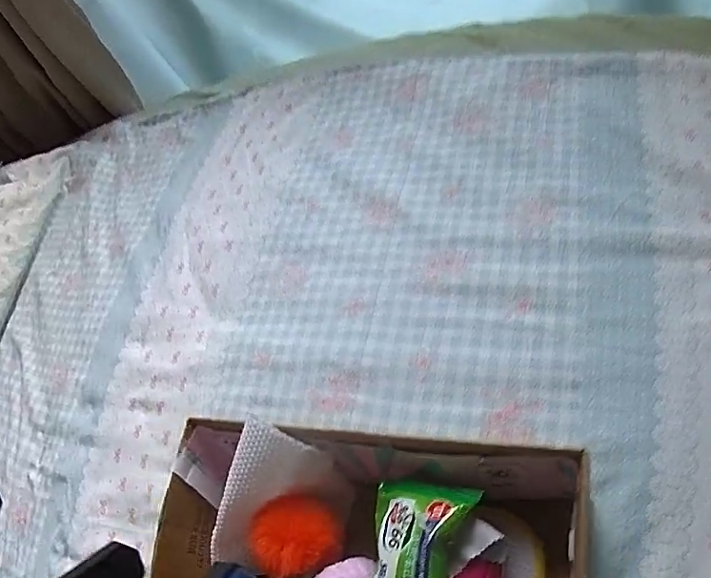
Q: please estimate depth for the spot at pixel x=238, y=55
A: The depth of the spot at pixel x=238, y=55 is 123.4 centimeters.
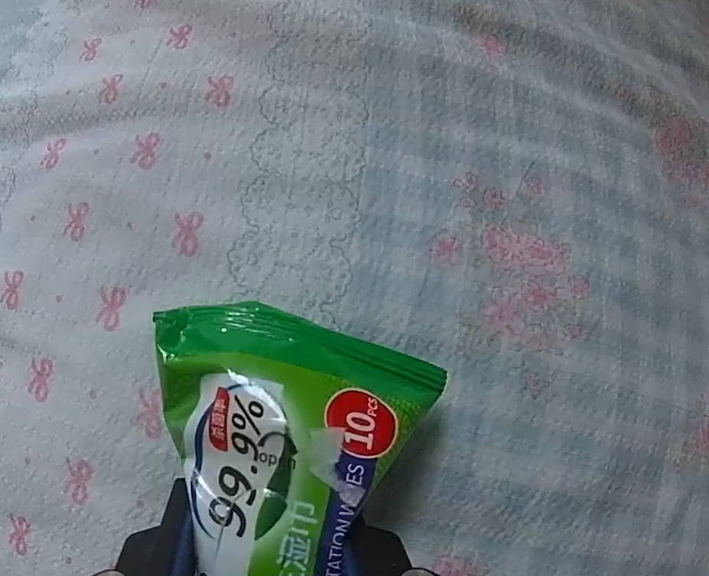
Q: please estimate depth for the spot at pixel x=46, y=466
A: The depth of the spot at pixel x=46, y=466 is 12.9 centimeters.
